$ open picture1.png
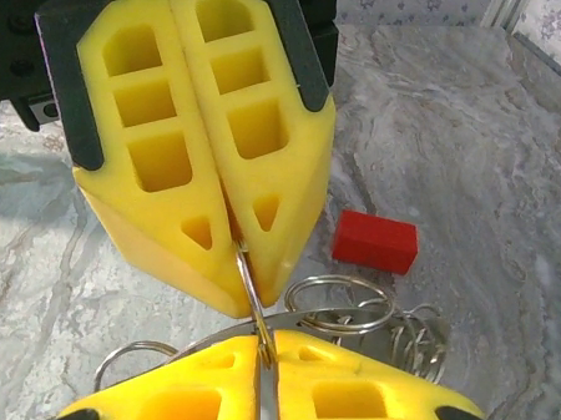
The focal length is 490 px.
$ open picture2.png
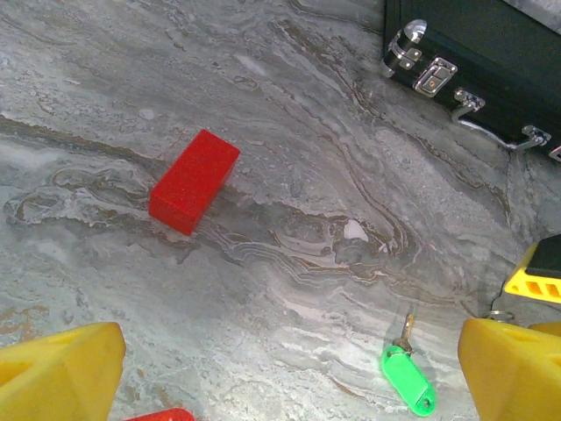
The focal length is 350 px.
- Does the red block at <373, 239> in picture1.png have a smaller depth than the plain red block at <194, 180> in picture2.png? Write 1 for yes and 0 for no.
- 0
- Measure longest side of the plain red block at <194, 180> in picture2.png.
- Around 65 mm.
